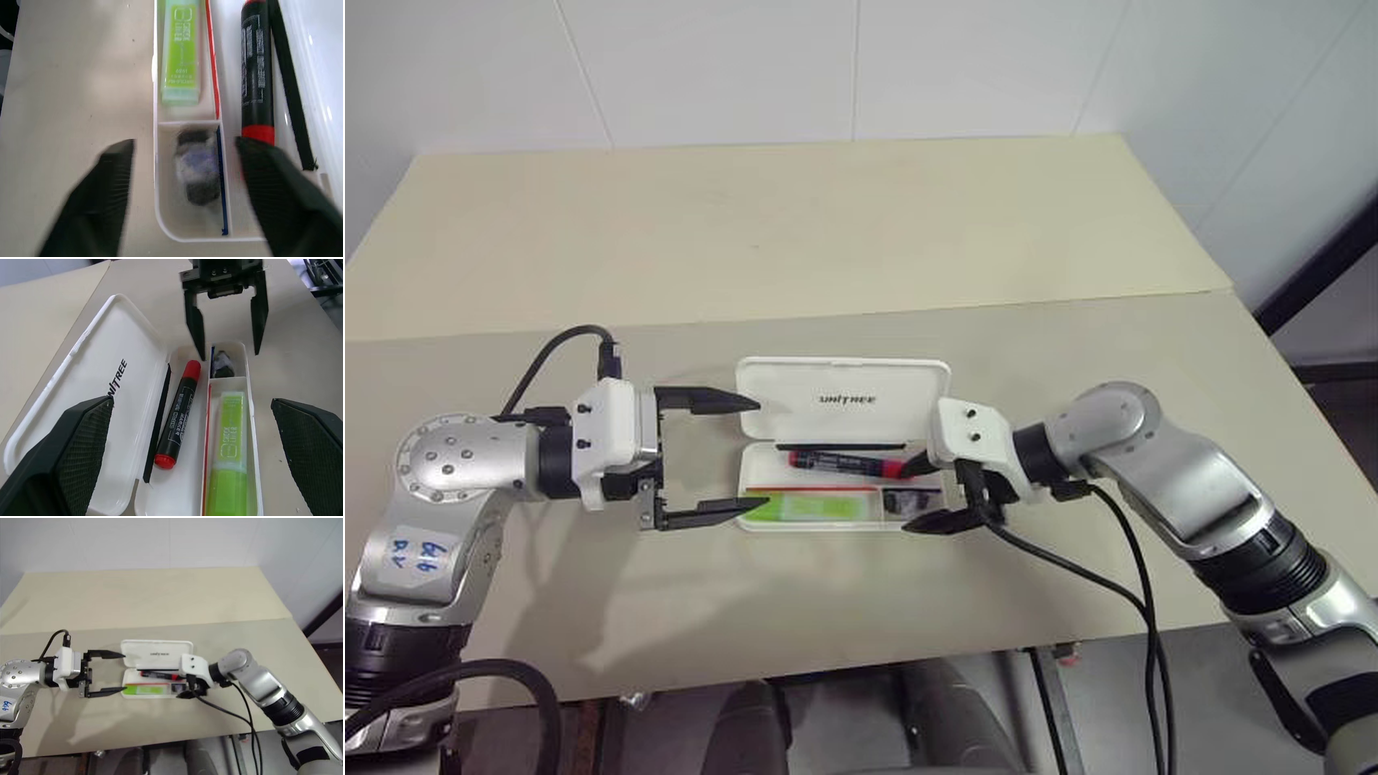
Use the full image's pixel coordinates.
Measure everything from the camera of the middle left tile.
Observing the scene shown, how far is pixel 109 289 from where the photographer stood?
518 millimetres

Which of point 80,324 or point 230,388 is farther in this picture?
point 80,324

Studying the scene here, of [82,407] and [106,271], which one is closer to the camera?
[82,407]

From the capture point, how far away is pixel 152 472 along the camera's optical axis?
0.202m

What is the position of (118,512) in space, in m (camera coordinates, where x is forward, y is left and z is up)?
(0.157, 0.036, -0.085)

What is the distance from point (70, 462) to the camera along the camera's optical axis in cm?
6.3

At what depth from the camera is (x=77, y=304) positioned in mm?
507

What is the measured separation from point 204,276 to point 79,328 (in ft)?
0.956

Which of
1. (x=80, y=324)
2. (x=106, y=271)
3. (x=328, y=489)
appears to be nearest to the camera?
(x=328, y=489)

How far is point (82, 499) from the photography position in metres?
0.071

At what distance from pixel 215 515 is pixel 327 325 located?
0.253 m

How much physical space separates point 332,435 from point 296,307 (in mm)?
299

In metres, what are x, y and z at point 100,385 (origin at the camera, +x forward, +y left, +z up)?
(0.175, 0.053, 0.001)

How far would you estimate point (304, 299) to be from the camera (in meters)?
0.317

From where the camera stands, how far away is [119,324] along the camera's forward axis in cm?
21.4

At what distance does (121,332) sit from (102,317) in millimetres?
25

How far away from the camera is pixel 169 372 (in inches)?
10.37
